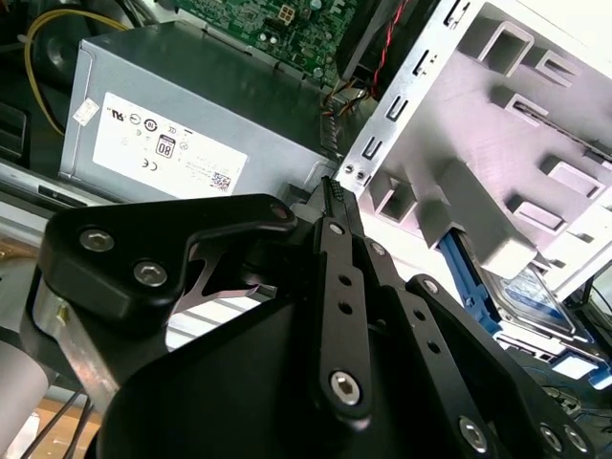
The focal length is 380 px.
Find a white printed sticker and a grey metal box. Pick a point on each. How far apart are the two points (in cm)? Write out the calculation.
White printed sticker: pixel (141, 145), depth ≈ 20.3 cm
Grey metal box: pixel (194, 120), depth ≈ 19.5 cm
Difference in the image plane ≈ 3.3 cm
Depth difference = 20.3 − 19.5 = 0.8 cm
Total distance = √(difference in the image plane² + depth difference²) = √(3.3² + 0.8²) = 3.4 cm
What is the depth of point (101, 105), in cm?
19.2
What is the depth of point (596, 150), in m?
0.325
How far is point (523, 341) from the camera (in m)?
0.276
